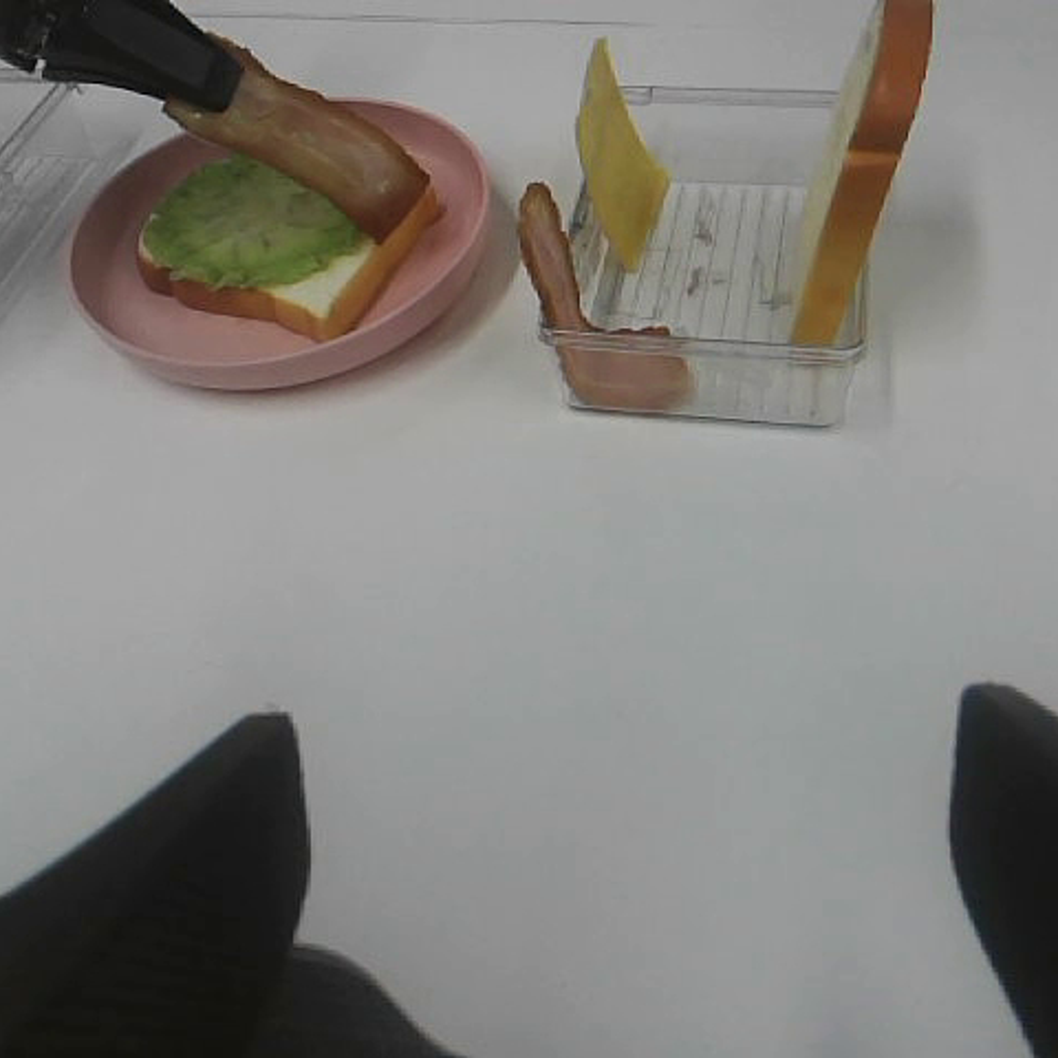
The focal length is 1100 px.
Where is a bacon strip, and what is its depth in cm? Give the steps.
Location: (281, 122)
Edge pixels: (281, 171), (324, 97)
Apparent size = √((324 − 281)² + (171 − 97)²) = 86 px
Actual size ≈ 3.9 cm
Distance from the camera = focal length × actual size / apparent size = 1100 × 3.9 / 86 = 49.9 cm
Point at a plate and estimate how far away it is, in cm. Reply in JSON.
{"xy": [192, 347], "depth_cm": 51.7}
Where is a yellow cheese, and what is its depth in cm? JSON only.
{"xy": [627, 186], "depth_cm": 54.3}
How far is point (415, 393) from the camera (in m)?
0.497
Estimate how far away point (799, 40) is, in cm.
66.9
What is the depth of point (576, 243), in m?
0.502
